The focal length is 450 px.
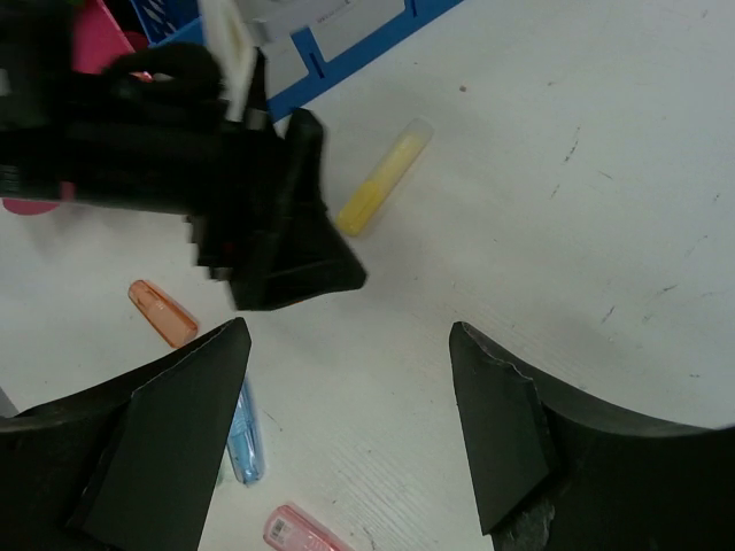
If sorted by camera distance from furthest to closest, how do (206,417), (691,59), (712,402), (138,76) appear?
(691,59) → (712,402) → (138,76) → (206,417)

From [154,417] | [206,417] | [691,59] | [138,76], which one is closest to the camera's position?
[154,417]

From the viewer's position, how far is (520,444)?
8.4 centimetres

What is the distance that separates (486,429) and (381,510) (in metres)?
0.243

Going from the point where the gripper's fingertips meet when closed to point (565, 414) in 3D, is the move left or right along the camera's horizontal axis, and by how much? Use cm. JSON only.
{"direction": "right", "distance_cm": 3.9}

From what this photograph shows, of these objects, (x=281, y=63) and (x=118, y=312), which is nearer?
(x=281, y=63)

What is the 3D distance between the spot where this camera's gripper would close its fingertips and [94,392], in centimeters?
7.8

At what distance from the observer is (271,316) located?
38.0 centimetres

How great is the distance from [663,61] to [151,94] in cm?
38.7

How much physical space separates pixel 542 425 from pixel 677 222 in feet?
1.064

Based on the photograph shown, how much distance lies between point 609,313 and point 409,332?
0.143 metres

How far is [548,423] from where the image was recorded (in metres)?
0.073

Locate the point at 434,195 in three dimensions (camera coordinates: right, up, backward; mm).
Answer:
(56, 72, -376)

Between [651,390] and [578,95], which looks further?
[578,95]

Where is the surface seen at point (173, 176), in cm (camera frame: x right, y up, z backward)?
(-8.5, 4.7, -19.7)

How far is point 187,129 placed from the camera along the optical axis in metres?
0.195

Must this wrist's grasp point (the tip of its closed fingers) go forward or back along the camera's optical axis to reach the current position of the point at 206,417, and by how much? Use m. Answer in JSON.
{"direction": "back", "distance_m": 0.037}

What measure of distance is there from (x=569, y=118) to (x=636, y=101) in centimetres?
5.3

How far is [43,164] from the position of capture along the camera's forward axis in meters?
0.174

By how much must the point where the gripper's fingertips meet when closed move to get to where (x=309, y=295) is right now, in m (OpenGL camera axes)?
(-0.027, 0.009, -0.105)

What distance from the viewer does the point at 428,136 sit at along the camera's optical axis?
0.394 meters

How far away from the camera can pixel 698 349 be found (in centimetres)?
29.6

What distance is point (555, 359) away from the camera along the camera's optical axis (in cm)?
31.6

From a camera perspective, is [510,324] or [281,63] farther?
[281,63]

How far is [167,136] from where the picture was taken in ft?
0.626

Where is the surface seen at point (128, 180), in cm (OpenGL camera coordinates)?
(-10.2, 4.3, -19.0)

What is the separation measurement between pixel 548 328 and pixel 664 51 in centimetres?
25.3
